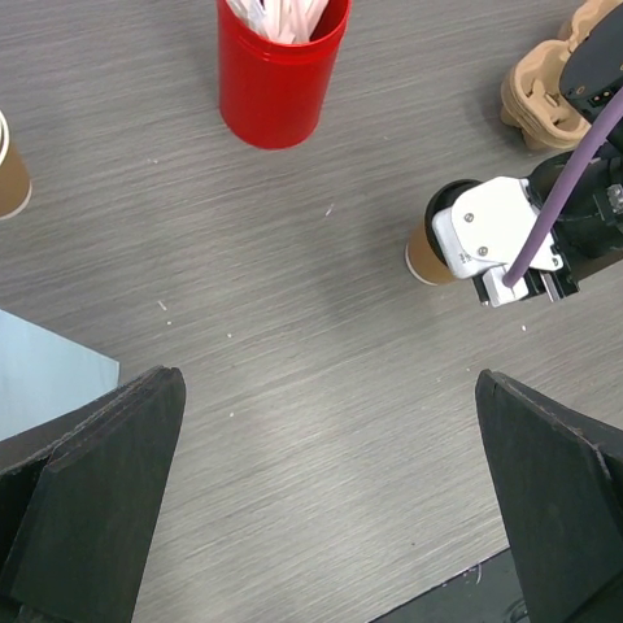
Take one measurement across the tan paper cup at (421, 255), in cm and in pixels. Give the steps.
Actual span ≈ 5.5 cm
Edges: (411, 237), (437, 284)
Span in the image = √((437 - 411)² + (284 - 237)²) = 54 px
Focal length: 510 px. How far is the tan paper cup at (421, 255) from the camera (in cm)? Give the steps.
Depth = focal length · actual span / span in the image = 510 · 5.5 / 54 = 51.9 cm
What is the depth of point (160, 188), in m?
0.493
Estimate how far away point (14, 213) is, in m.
0.459
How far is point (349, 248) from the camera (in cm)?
52.1
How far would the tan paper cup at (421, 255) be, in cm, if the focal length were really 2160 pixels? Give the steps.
Depth = focal length · actual span / span in the image = 2160 · 5.5 / 54 = 220.0 cm
